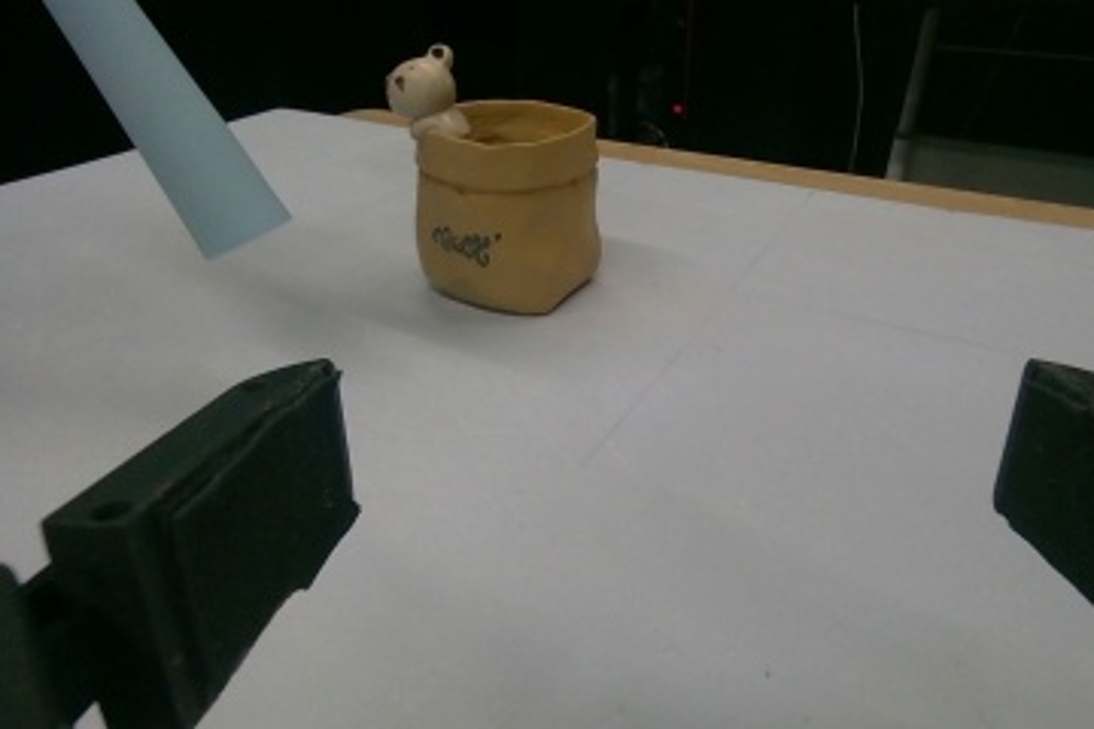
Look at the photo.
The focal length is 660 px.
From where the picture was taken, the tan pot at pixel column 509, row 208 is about 0.266 metres away.
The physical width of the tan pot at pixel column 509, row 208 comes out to 0.077 metres.
